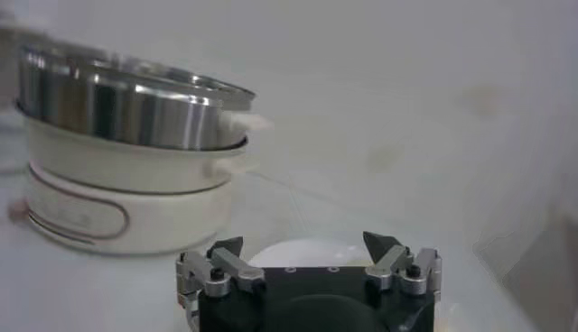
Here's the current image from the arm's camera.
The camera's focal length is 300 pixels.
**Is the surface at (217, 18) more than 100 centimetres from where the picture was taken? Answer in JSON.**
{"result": false}

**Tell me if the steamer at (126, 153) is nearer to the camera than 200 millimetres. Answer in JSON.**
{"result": false}

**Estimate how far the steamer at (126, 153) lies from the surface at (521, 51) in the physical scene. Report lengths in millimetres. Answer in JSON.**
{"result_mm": 735}

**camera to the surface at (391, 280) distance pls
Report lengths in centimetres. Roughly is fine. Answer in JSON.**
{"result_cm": 15}

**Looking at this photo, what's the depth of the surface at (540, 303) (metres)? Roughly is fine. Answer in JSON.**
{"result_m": 0.64}

